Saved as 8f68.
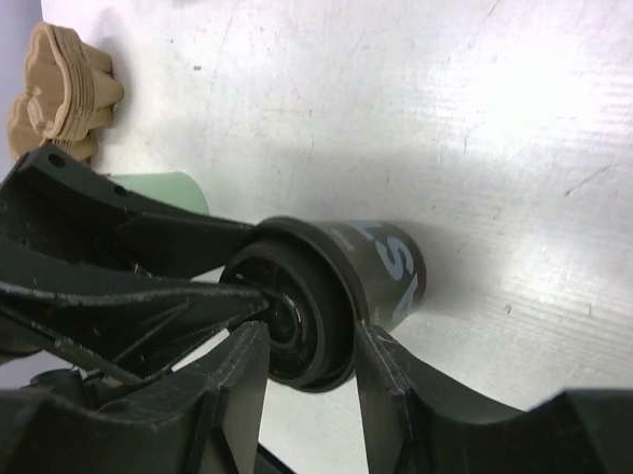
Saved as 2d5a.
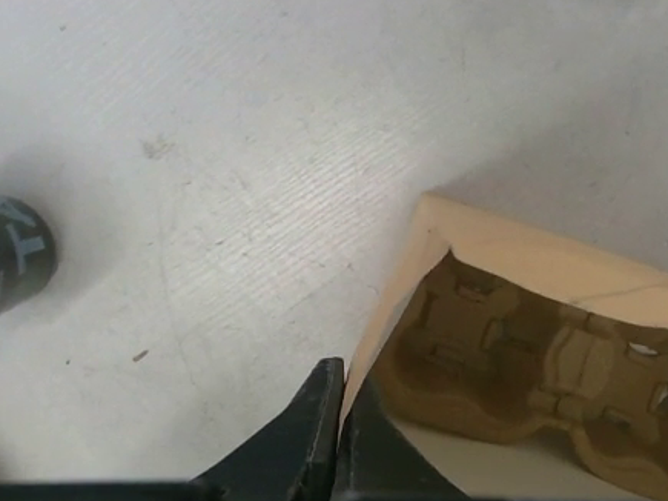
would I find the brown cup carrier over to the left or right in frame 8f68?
Left.
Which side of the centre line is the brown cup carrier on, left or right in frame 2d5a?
Right.
